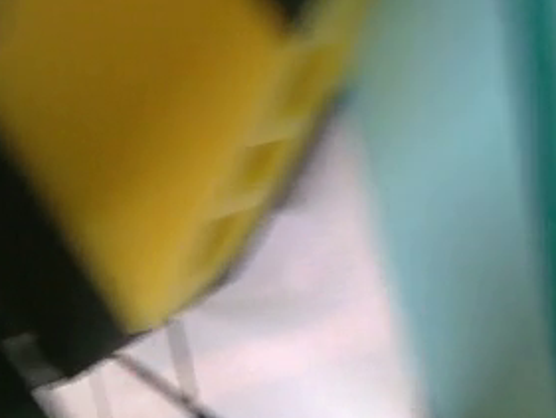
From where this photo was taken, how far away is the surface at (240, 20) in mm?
about 82 mm

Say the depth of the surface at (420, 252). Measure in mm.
about 97 mm

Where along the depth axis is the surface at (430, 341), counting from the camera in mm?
about 100 mm

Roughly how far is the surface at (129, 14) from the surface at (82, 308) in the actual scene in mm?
about 36 mm

